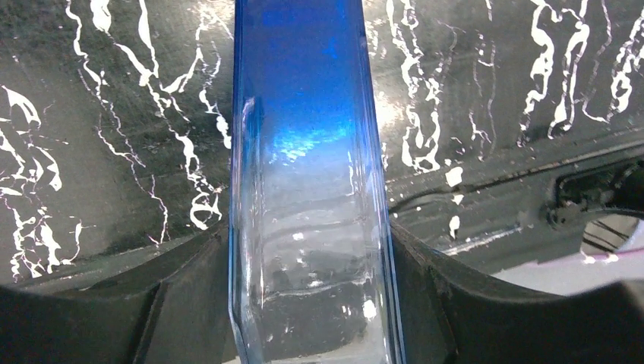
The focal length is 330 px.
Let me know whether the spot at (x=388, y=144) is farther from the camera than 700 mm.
No
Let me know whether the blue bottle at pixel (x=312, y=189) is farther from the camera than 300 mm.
No
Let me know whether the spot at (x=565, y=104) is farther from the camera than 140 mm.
Yes
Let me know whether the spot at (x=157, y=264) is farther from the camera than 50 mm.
Yes
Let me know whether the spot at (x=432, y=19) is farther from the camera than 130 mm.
Yes
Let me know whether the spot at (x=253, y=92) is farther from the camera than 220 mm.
No
